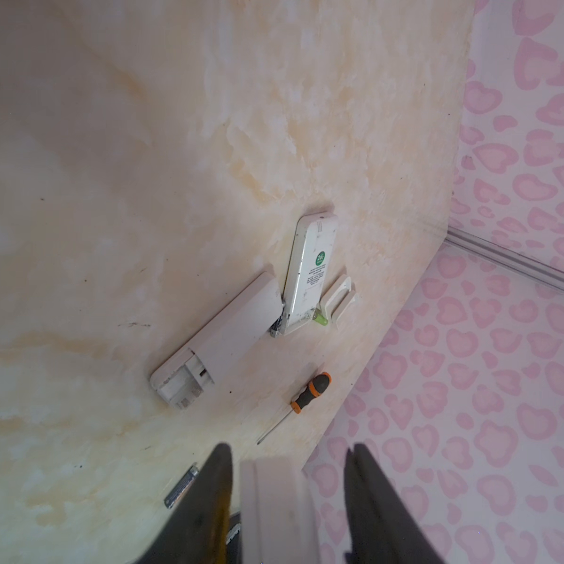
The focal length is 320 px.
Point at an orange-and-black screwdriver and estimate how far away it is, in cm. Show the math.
Location: (321, 380)
Opposite edges: (258, 444), (328, 374)
Size in pixels = √((328 - 258)² + (444 - 374)²) = 99 px
Physical size ≈ 14.7 cm
Distance from the camera = focal length × physical size / size in pixels = 320 × 14.7 / 99 = 47.5 cm
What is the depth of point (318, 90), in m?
0.24
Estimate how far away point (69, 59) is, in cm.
12.6
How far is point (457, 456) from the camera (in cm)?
72.8
